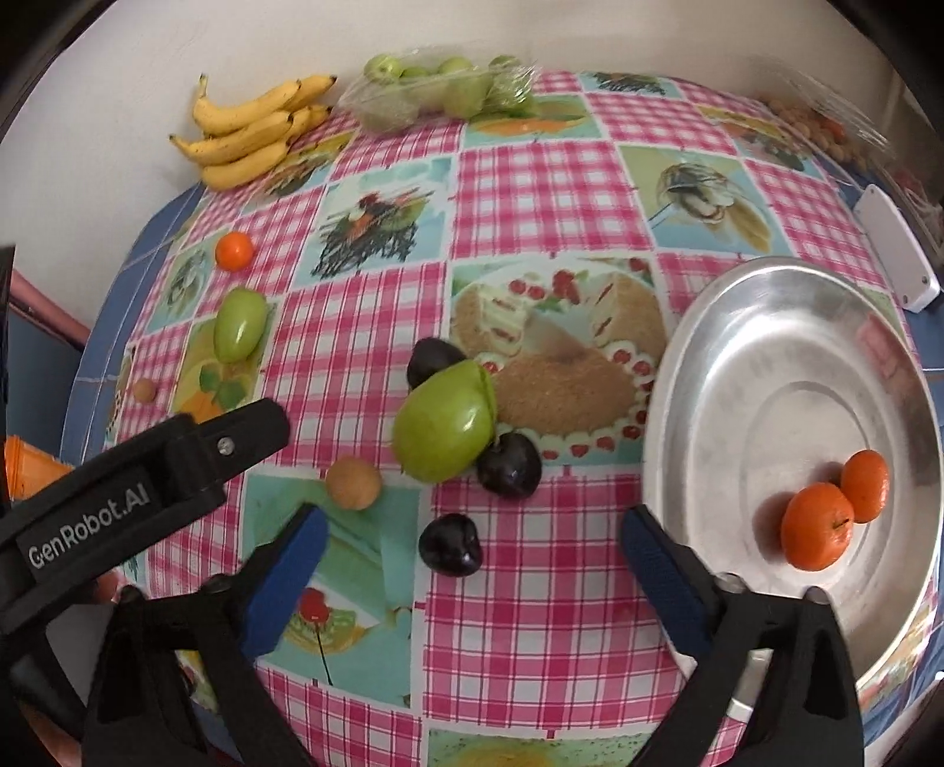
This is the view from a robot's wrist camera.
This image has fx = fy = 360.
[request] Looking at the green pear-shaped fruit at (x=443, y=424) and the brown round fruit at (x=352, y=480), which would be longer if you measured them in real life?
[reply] The green pear-shaped fruit.
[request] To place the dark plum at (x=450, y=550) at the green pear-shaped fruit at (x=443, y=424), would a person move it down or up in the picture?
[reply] Up.
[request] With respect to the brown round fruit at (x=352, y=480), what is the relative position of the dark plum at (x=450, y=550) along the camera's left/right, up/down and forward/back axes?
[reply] Right 45 millimeters / down 23 millimeters / back 19 millimeters.
